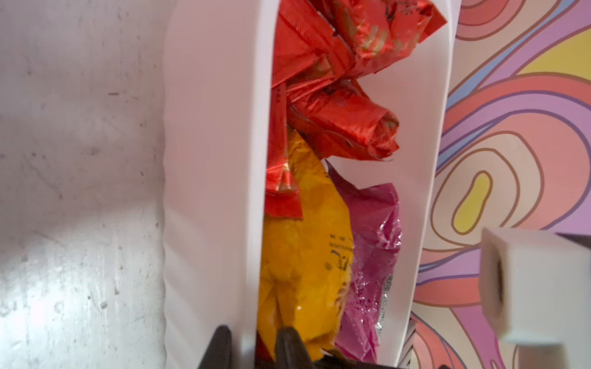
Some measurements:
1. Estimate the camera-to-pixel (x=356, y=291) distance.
Pixel (x=356, y=291) sits about 8.5 in away.
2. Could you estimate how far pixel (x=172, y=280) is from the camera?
I'd say 5.1 in.
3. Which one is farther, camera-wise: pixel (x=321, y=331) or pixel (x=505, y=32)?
pixel (x=505, y=32)
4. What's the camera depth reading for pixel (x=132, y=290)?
Roughly 5.0 in.
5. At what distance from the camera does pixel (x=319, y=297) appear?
It's roughly 5.4 in from the lens.
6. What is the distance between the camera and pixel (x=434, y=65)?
The depth is 7.8 in.
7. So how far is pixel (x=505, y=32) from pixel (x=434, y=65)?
The distance is about 14.0 in.
